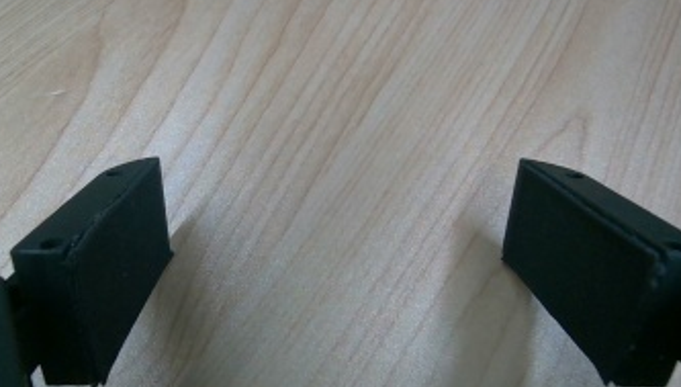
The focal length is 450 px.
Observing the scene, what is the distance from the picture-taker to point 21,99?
0.372ft

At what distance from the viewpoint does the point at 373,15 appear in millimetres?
135

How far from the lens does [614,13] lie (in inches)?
5.64

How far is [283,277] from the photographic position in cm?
10.0

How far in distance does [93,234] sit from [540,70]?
0.404ft

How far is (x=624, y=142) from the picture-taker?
12.3cm

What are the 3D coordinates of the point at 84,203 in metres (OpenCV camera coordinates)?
(-0.041, 0.002, 0.068)

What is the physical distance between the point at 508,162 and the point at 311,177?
0.050m

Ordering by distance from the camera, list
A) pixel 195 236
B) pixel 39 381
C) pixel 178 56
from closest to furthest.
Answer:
1. pixel 39 381
2. pixel 195 236
3. pixel 178 56

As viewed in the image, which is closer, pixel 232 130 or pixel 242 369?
pixel 242 369

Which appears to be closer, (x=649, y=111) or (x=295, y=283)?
(x=295, y=283)

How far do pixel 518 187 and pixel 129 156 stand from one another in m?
0.091

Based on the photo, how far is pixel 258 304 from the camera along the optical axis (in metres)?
0.097

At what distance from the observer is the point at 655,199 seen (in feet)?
0.380

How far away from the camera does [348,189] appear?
11.0cm

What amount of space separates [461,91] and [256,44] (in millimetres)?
60

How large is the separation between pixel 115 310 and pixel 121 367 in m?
0.028

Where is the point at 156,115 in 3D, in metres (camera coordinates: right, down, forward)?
(-0.049, -0.021, 0.114)

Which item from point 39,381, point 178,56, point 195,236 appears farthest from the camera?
point 178,56

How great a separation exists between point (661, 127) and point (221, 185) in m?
0.118

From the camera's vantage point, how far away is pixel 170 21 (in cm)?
12.8

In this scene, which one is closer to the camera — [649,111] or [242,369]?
[242,369]

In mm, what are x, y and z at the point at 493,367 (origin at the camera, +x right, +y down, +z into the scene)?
(32, 36, 96)
